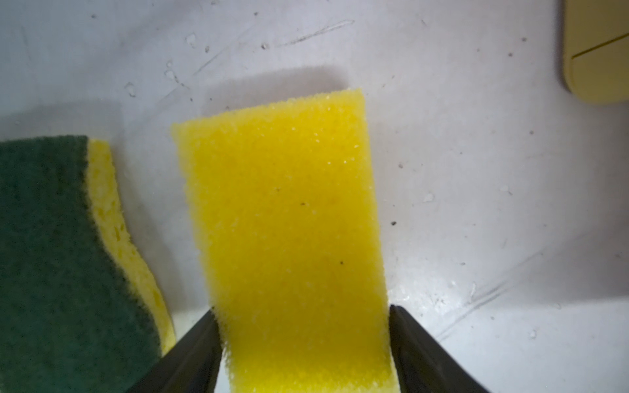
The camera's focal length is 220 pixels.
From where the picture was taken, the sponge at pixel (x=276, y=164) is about 3.1 in away.
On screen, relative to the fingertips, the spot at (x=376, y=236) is higher.
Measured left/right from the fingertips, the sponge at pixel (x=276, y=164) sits 0.5 in to the left.
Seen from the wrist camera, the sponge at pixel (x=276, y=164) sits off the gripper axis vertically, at 2.4 in up.
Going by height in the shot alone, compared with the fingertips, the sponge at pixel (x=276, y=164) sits higher.
